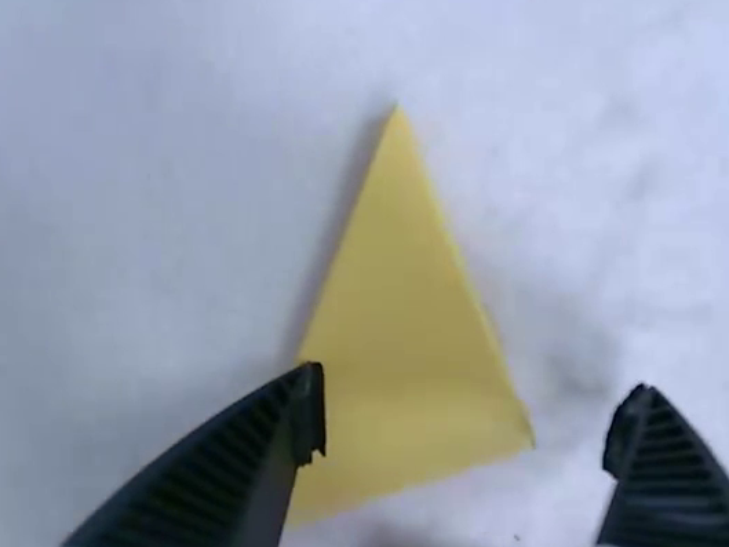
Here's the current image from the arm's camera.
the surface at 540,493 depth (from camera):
154 millimetres.
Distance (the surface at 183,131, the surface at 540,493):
122 millimetres.
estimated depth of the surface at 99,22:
142 millimetres.
